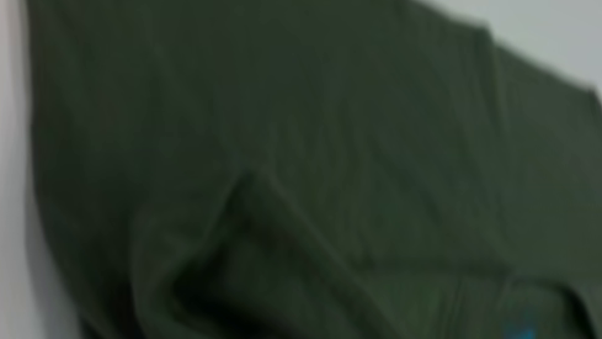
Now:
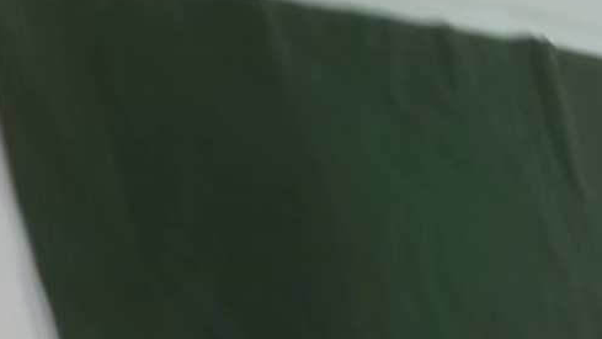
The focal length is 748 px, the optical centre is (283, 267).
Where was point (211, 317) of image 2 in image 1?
[193, 247]
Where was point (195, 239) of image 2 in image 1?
[181, 175]
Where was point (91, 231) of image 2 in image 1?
[84, 145]
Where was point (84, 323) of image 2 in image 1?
[72, 227]
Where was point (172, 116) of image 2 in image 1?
[166, 61]
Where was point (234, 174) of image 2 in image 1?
[221, 125]
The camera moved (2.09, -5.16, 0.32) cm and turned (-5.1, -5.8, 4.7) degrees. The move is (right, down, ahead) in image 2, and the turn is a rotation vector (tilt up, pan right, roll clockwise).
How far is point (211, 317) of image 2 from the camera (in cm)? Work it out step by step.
Match in image 1: (193, 247)
Lens distortion: small
Corrected for the turn = (193, 247) rotated by (5.1, 5.8, -4.7) degrees = (265, 185)
Parallax in y = 185 - 317 = -132 px
Pixels from centre = 185 - 267 = -82 px
Depth = (focal length * move down - pixels from centre * move ahead) / parallax = (748 * (-5.16) - (-82) * 0.32) / (-132) = (-3859.68 - (-26.24)) / (-132) = -3833.44 / (-132) = 29.0 cm
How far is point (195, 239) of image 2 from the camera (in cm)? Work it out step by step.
Match in image 1: (181, 175)
Lens distortion: small
Corrected for the turn = (181, 175) rotated by (5.1, 5.8, -4.7) degrees = (246, 113)
Parallax in y = 113 - 239 = -126 px
Pixels from centre = 113 - 267 = -154 px
Depth = (focal length * move down - pixels from centre * move ahead) / parallax = (748 * (-5.16) - (-154) * 0.32) / (-126) = (-3859.68 - (-49.28)) / (-126) = -3810.4 / (-126) = 30.2 cm
